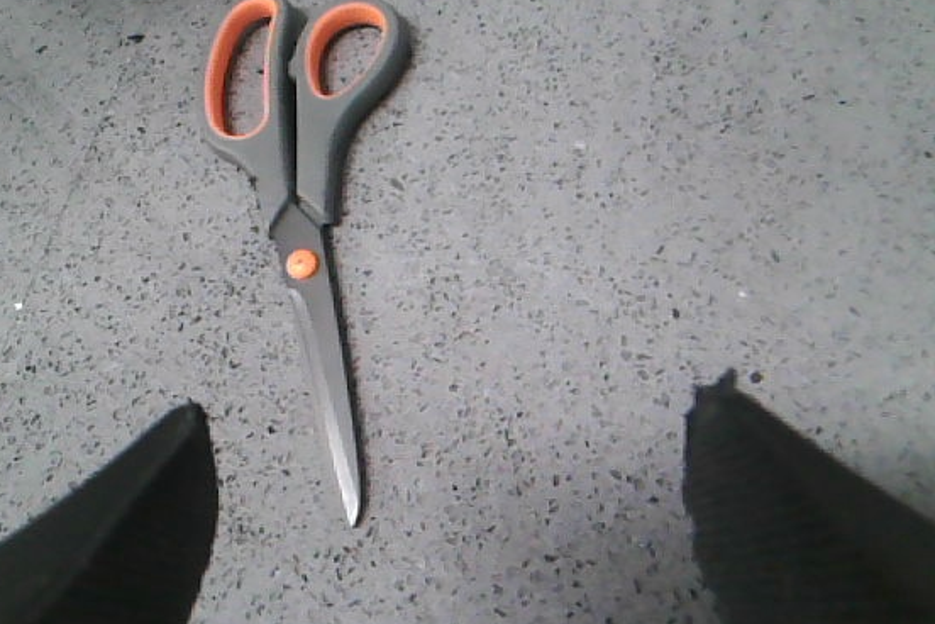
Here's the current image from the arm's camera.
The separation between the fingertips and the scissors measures 19 cm.
